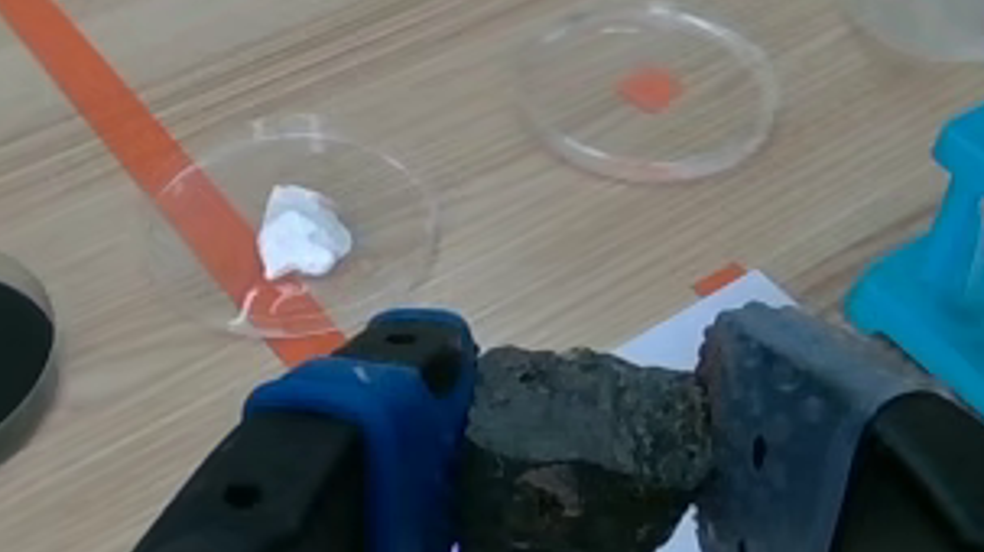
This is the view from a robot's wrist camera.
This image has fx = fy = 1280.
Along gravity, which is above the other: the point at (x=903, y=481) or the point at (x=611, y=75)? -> the point at (x=903, y=481)
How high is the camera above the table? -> about 277 millimeters
